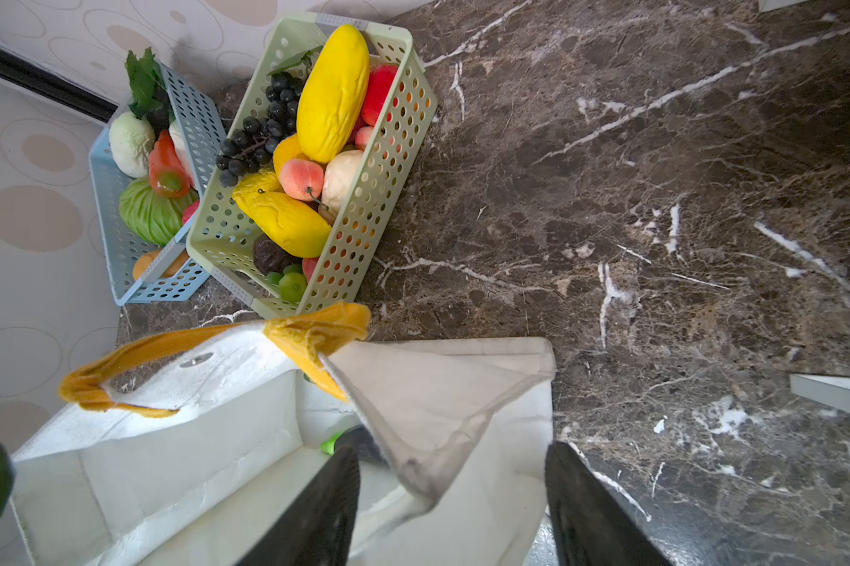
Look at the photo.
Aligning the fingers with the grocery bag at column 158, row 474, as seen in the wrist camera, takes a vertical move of 137 mm down.
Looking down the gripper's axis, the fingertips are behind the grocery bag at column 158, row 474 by 88 mm.
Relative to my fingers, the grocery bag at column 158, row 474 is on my left.
